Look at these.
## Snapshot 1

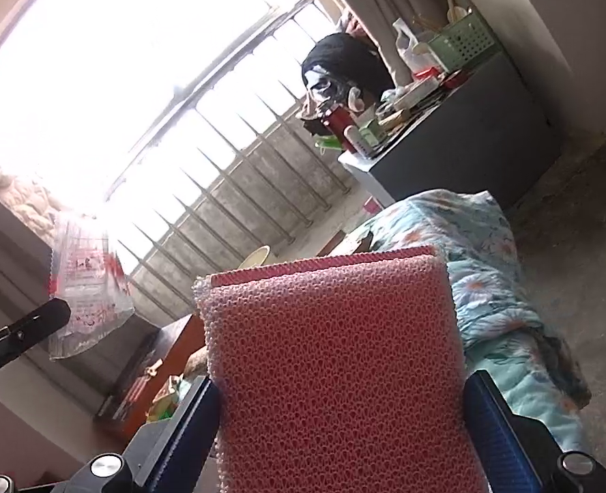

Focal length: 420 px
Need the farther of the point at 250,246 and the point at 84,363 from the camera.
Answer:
The point at 250,246
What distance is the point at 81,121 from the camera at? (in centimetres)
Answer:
~234 cm
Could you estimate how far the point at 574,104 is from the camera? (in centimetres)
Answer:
~109 cm
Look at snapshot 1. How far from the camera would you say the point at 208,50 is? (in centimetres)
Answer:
~236 cm
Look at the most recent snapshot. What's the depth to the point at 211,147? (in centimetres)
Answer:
~239 cm
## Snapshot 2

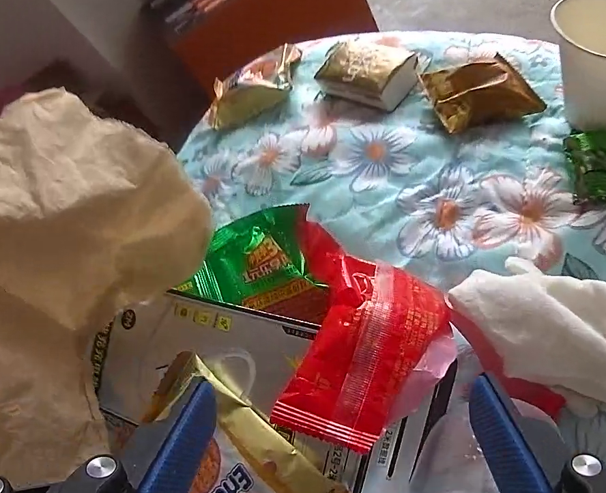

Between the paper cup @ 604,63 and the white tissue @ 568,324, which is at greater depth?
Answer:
The paper cup
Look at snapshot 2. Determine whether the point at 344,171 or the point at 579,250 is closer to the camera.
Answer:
The point at 579,250
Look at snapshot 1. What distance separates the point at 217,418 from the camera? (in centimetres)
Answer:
~11 cm
